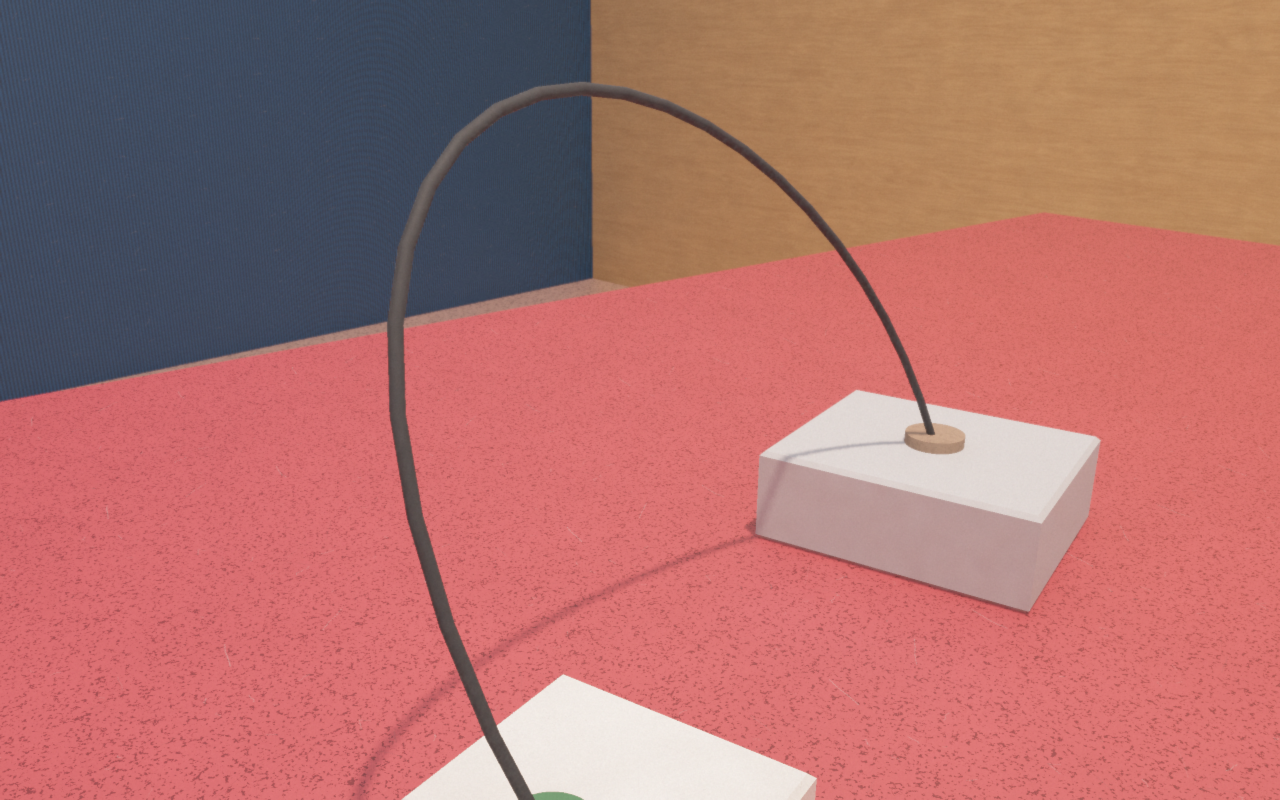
### i need the depth for the point at (371, 73)
No need to be exact. Tell me briefly.
Looks like 325 cm.

### The point at (969, 560) or the point at (619, 691): which one is farther away from the camera? Tell me briefly.
The point at (969, 560) lies farther out.

### What's the depth of the point at (1251, 96) in this frame? No need to be exact. Tell me briefly.
Roughly 244 cm.

### What distance is the point at (389, 98) from the camera at? No need to be exact. Tell me briefly.
That's 332 cm.

